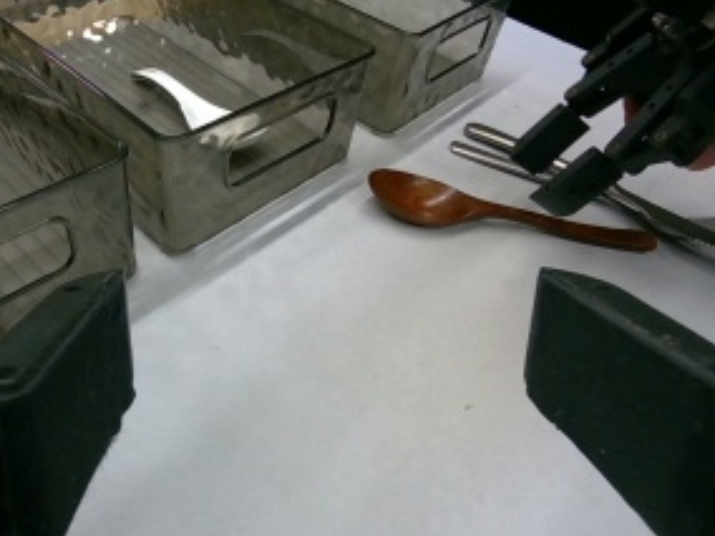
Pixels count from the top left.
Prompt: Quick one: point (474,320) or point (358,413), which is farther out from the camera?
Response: point (474,320)

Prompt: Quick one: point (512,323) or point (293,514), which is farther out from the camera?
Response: point (512,323)

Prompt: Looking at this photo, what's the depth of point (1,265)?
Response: 0.252 m

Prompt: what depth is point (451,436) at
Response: 0.248 m

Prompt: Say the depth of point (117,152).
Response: 0.219 m

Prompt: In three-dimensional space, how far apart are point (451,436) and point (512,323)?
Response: 0.080 m

